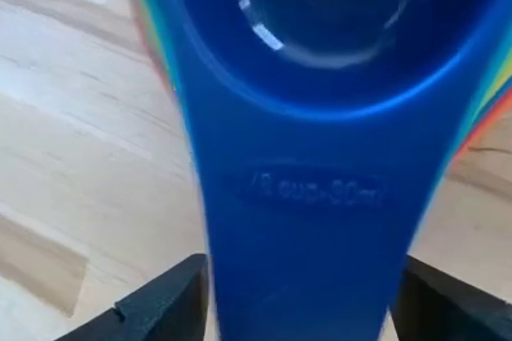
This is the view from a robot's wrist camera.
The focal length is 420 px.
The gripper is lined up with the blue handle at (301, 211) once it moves 4 millimetres to the left and 27 millimetres up.
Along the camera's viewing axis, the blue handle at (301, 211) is 75 millimetres out.
